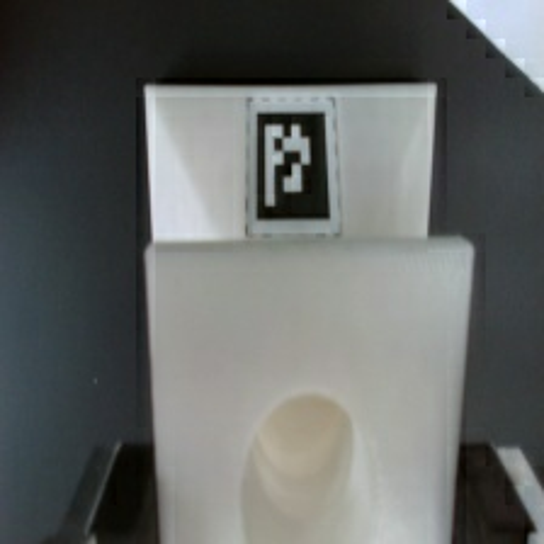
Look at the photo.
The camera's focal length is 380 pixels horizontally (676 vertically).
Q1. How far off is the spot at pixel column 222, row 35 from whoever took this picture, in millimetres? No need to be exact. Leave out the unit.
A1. 121

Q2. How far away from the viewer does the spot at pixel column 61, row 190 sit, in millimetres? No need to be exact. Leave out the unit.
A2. 126

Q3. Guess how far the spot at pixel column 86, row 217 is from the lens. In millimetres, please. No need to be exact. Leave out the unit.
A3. 128

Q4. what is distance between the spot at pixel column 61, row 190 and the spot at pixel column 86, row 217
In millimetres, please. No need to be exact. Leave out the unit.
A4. 9

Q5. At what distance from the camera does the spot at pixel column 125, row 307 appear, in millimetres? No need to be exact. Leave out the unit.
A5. 132

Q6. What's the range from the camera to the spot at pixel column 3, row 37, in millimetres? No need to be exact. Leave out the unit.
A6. 119

